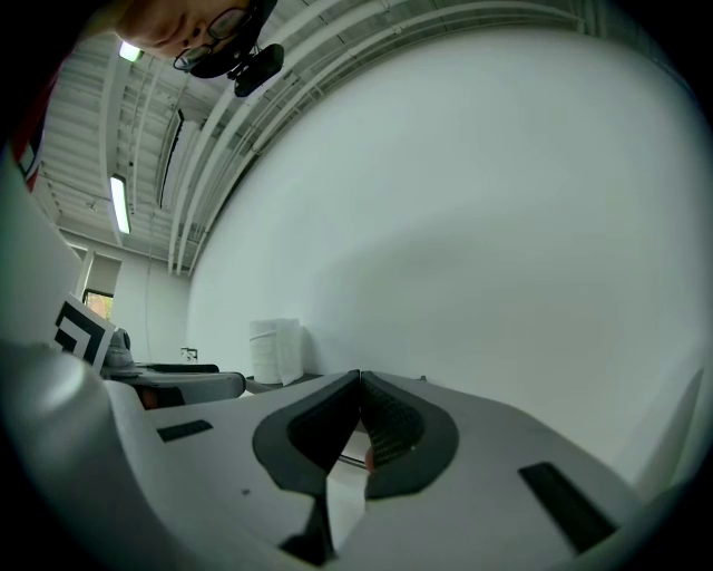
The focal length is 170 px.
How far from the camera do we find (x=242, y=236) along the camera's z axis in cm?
71.8

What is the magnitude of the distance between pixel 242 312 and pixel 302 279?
1.147 feet

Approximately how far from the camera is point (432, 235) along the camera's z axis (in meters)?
0.218

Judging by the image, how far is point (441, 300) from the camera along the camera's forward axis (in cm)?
19.6

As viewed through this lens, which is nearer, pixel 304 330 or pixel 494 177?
pixel 494 177

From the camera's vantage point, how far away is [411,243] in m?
0.233

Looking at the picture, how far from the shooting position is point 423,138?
26.3cm

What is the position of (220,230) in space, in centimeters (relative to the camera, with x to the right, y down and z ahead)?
(-127.4, -51.1, 123.8)

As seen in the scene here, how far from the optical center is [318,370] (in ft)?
0.901

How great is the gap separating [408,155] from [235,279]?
0.761 metres

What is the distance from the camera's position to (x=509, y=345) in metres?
0.143

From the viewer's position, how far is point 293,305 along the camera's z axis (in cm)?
35.3

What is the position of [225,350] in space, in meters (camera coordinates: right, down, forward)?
(-0.562, 0.271, 0.572)

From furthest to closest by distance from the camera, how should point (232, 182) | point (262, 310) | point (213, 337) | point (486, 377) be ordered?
point (232, 182)
point (213, 337)
point (262, 310)
point (486, 377)

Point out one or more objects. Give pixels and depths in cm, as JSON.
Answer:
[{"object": "roll", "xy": [275, 350], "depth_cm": 23.3}]

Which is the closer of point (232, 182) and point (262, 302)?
point (262, 302)

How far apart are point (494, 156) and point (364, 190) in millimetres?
240

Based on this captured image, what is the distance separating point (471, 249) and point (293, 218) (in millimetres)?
446
